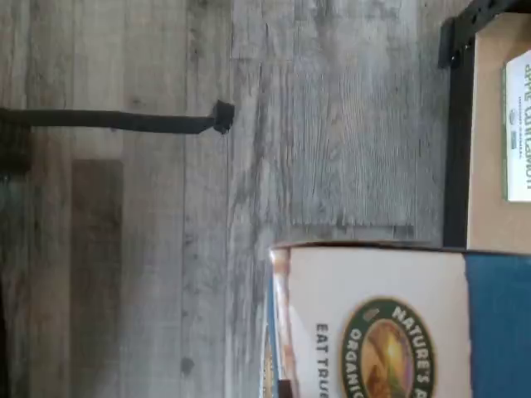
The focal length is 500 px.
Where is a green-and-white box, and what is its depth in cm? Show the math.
Position in the image: (517, 72)
Opposite edges: (516, 58), (516, 201)
Size in pixels = 201 − 58 = 143 px
True size ≈ 12.1 cm
Depth = focal length × true size ÷ size in pixels = 500 × 12.1 ÷ 143 = 42.3 cm
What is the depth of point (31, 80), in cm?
54.5
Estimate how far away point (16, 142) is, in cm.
44.8
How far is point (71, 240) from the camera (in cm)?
54.3
